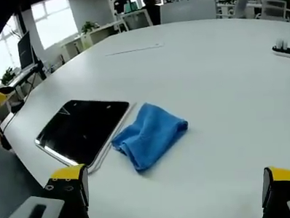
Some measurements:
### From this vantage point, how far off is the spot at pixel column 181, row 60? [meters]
0.408 m

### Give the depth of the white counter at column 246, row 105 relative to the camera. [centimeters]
20.9 cm

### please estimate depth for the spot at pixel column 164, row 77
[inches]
13.8 in

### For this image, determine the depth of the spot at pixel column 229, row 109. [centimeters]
21.5 cm

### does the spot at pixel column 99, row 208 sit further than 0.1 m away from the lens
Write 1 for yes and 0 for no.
1

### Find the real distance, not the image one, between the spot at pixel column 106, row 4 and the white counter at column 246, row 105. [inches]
263.7 in

